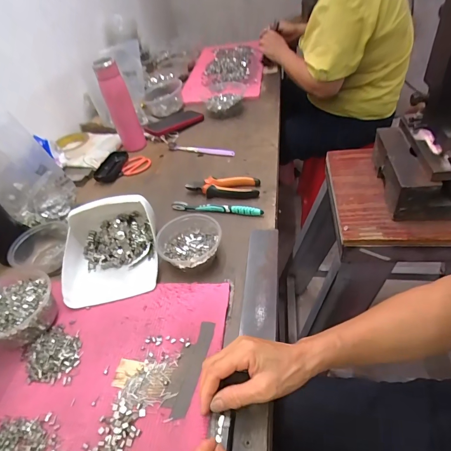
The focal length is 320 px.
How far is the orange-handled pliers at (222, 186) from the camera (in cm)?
66.6
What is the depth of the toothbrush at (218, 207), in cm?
63.0
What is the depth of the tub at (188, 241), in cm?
53.9
